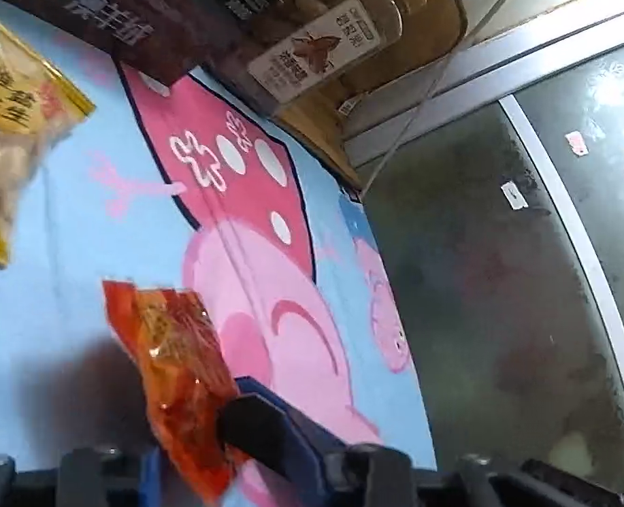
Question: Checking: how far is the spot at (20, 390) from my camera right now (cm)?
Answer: 11.4

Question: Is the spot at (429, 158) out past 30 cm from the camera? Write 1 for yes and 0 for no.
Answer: 1

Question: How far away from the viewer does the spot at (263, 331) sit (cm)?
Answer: 25.3

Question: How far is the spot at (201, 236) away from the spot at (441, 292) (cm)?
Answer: 46.2

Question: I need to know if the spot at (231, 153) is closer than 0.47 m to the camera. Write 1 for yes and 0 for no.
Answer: 1

